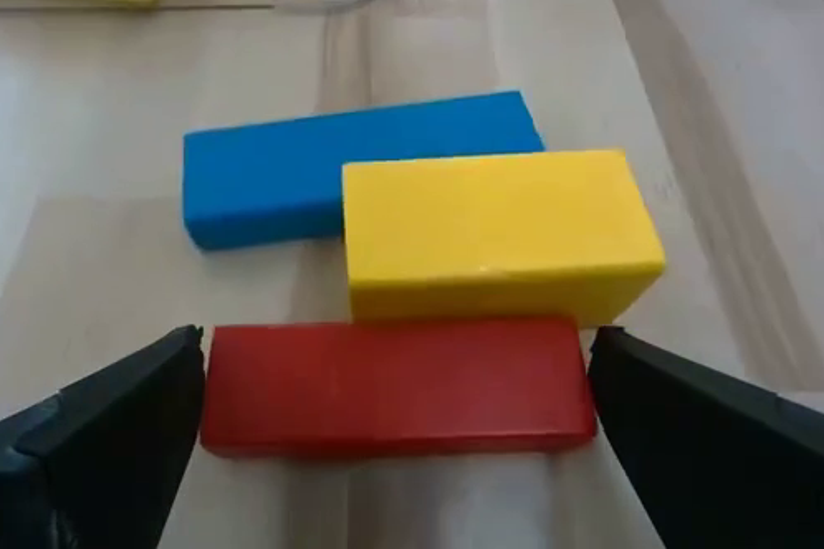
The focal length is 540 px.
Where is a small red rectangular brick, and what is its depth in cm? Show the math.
Location: (396, 387)
Opposite edges: (394, 323), (399, 456)
Size in the image = √((399 − 394)² + (456 − 323)²) = 133 px
Real size ≈ 2.6 cm
Depth = focal length × real size ÷ size in the image = 540 × 2.6 ÷ 133 = 10.6 cm
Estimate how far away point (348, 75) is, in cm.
16.9
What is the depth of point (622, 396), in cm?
9.3
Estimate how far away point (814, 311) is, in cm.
12.6
